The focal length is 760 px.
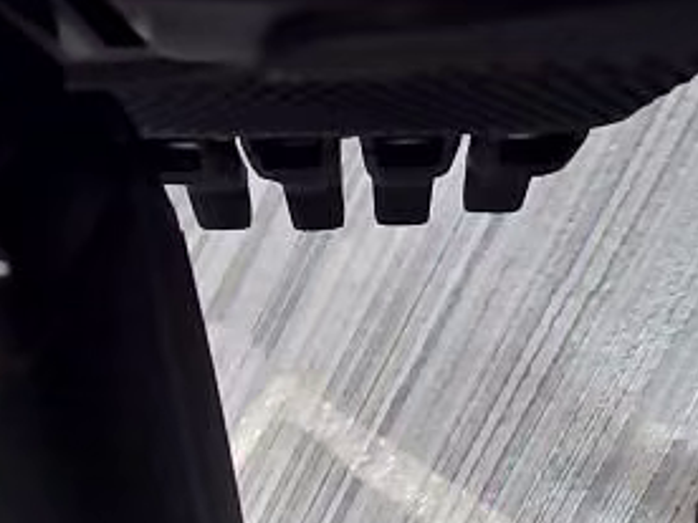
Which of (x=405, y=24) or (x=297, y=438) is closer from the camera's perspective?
(x=405, y=24)

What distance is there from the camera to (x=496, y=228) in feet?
2.09

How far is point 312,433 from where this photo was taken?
2.152 ft

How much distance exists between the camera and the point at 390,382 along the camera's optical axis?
25.14 inches

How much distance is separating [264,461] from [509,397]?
8.98 inches

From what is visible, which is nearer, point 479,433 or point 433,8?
point 433,8

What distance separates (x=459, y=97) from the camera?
69mm

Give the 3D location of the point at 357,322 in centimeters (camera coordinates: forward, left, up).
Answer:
(66.8, -0.8, -5.5)

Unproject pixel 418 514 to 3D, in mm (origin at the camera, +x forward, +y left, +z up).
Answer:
(598, -57, -205)

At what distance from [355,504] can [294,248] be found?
0.24m

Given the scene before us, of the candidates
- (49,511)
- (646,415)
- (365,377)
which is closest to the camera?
(49,511)

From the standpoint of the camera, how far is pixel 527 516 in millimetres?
563

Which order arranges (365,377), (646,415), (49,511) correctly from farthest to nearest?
(365,377)
(646,415)
(49,511)

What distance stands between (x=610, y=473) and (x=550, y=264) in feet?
0.55

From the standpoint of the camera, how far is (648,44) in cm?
6.2

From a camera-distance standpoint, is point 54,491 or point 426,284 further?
point 426,284

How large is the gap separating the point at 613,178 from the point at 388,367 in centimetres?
23.6

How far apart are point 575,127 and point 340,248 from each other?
0.62m

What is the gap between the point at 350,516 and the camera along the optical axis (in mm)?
621

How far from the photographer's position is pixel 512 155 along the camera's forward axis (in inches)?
4.77

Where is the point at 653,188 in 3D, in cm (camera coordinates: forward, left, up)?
(59.0, -23.2, 5.4)

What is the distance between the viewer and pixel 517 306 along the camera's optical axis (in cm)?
61.0

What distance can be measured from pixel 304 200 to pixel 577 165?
20.04 inches
